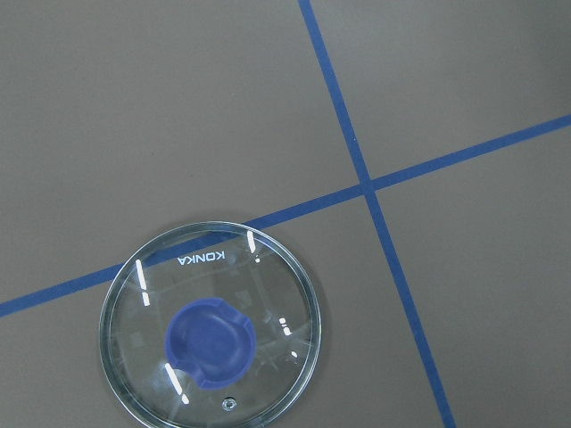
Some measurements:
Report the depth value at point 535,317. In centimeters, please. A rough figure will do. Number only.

37

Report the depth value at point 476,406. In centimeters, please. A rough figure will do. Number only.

36

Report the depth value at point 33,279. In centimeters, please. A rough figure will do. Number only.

32

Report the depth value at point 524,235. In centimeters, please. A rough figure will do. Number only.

38

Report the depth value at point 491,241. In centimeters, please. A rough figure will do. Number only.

37

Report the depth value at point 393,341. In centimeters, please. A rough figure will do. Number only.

36

